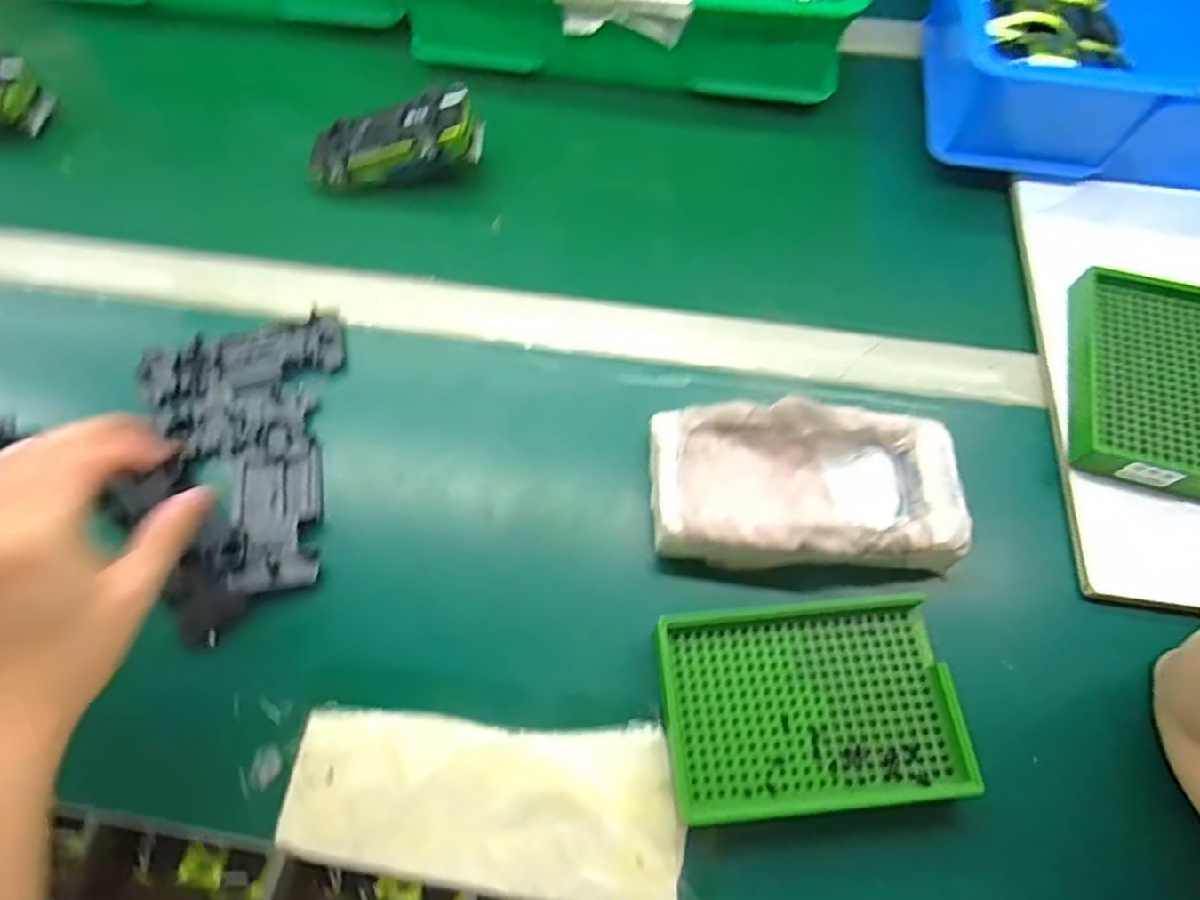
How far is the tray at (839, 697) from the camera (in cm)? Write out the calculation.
Opposite edges: (664, 725), (957, 695)
Actual span ≈ 14.5 cm
Span in pixels = sqrt((957 - 664)^2 + (725 - 695)^2) = 295 px
Focal length ≈ 630 px
Depth = focal length * actual span / span in pixels = 630 * 14.5 / 295 = 31.0 cm
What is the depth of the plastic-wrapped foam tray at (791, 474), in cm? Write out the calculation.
Opposite edges: (651, 480), (963, 486)
Actual span ≈ 17.8 cm
Span in pixels = sqrt((963 - 651)^2 + (486 - 480)^2) = 312 px
Depth = focal length * actual span / span in pixels = 630 * 17.8 / 312 = 35.9 cm
